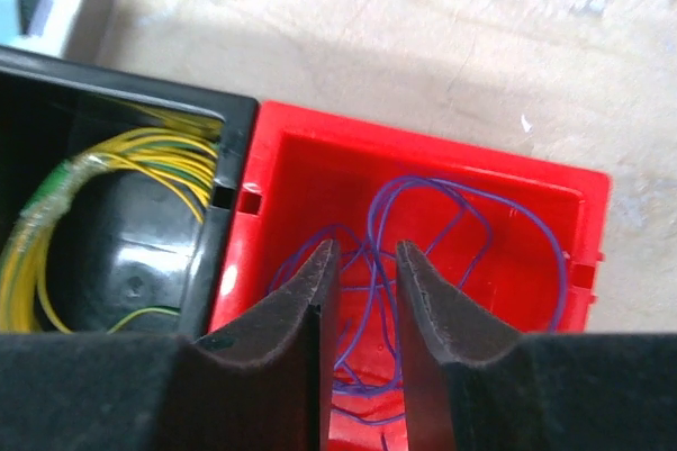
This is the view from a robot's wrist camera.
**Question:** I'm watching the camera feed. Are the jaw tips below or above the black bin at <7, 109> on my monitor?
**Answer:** Below.

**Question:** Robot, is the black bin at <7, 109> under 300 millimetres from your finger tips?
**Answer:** Yes.

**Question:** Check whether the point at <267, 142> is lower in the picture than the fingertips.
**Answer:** No.

